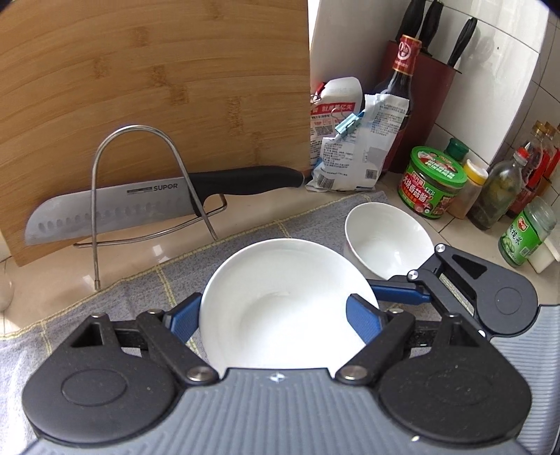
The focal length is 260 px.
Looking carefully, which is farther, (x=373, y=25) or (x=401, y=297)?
(x=373, y=25)

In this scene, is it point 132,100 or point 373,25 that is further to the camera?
point 373,25

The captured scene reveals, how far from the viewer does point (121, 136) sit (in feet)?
0.58

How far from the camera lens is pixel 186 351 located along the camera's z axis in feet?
0.23

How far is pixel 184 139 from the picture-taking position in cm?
21.6

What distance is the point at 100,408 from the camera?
0.04 meters

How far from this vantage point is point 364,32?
0.992 ft

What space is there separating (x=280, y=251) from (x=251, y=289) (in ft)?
0.10

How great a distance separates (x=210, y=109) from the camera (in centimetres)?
21.6

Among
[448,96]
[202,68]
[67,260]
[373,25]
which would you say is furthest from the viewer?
[448,96]

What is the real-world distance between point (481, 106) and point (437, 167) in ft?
0.57

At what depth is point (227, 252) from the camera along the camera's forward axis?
0.907 ft

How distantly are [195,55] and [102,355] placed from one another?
0.23 m

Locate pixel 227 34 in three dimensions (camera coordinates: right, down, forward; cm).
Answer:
(-4.6, -18.6, 18.6)

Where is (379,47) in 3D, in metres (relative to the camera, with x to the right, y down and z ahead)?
(0.175, -0.322, 0.333)

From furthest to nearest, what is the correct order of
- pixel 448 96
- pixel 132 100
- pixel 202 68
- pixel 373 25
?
1. pixel 448 96
2. pixel 373 25
3. pixel 202 68
4. pixel 132 100

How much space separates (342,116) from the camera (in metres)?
0.35

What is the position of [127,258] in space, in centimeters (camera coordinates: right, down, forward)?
(-16.3, 2.5, 25.1)

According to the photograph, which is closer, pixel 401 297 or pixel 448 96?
pixel 401 297

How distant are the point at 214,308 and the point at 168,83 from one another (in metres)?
0.19

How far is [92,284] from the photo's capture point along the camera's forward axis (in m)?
0.22

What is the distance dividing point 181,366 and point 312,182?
33.5 cm

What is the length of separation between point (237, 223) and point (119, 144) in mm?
164
